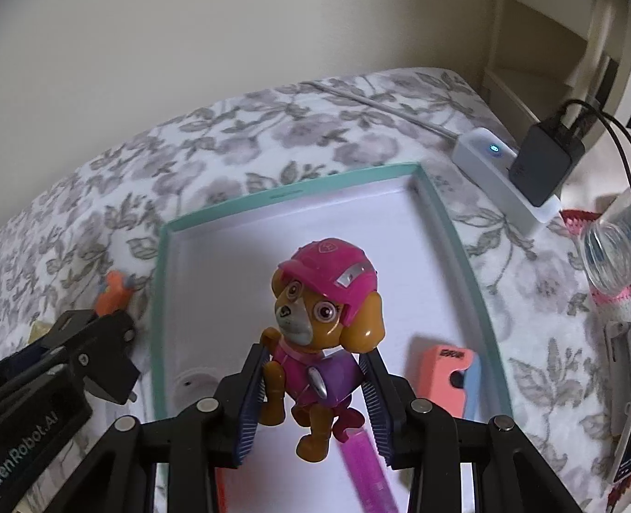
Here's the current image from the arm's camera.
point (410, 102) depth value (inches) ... 12.2
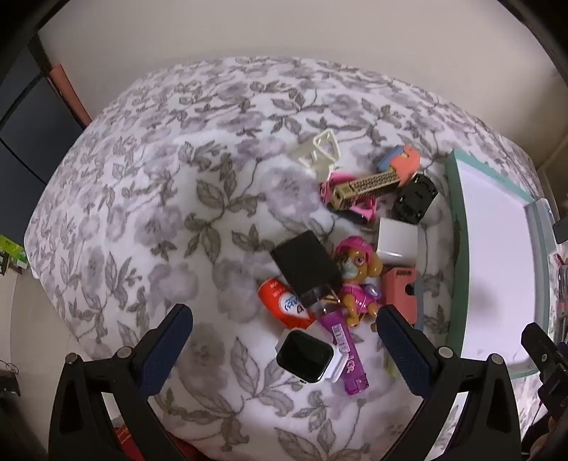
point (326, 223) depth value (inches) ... 8.7
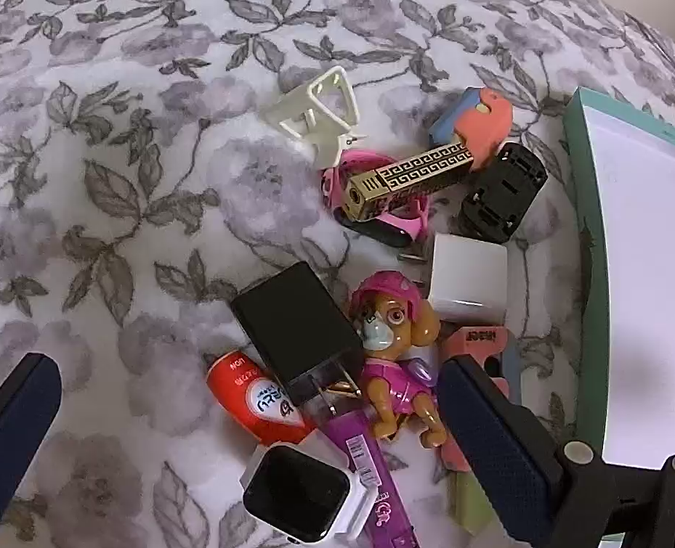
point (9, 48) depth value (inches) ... 11.1
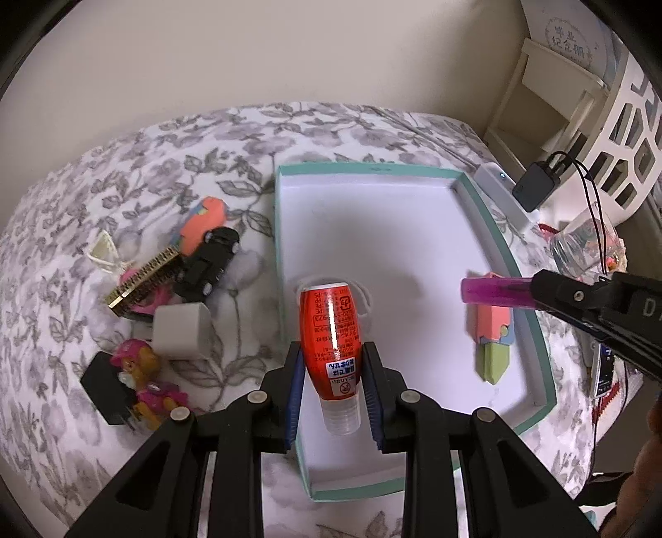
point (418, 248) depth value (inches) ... 9.5
